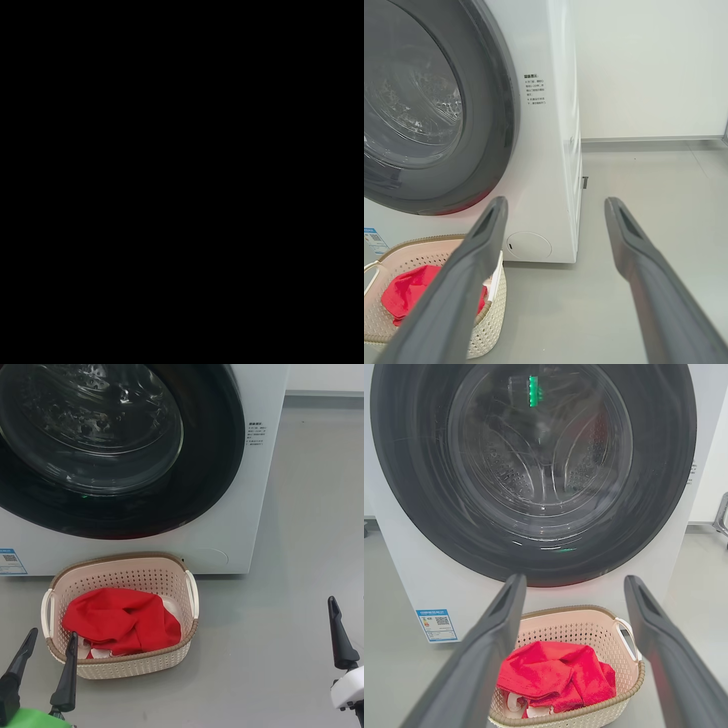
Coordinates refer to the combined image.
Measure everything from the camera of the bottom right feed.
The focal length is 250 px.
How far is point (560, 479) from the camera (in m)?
0.478
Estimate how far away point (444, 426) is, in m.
0.376
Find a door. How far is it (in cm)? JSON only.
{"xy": [533, 465], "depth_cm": 46.2}
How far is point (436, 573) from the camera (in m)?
0.497
